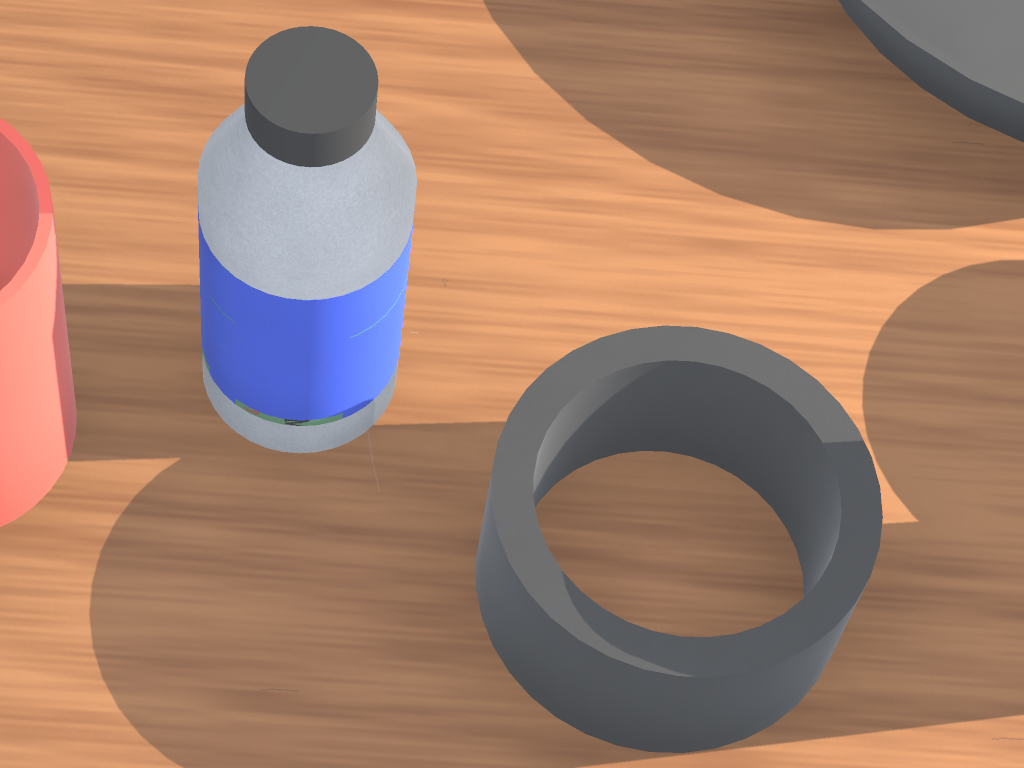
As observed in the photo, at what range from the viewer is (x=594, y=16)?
0.751 metres

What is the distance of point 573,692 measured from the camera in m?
0.621

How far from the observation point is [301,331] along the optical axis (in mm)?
615

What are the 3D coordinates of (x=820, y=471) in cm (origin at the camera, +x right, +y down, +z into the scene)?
(7.7, 2.2, 63.6)

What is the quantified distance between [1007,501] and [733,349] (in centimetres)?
9.6

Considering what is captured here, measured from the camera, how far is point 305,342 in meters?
0.620

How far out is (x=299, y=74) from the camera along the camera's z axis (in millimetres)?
571

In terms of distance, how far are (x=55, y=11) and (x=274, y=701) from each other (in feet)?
0.736

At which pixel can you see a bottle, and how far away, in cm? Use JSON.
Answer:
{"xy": [304, 246], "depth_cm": 58.8}

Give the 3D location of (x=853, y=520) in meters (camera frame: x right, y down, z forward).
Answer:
(0.083, 0.033, 0.620)

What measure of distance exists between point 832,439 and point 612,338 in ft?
0.199

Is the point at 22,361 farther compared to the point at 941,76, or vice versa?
the point at 941,76

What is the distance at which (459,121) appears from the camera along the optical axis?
2.386 feet

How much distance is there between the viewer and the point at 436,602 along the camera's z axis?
2.137 ft

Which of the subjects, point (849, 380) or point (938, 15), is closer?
point (849, 380)

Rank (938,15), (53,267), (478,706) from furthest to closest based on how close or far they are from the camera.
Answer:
(938,15) → (478,706) → (53,267)

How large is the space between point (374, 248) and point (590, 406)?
8.1 centimetres

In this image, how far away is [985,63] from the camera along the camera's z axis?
0.751 metres
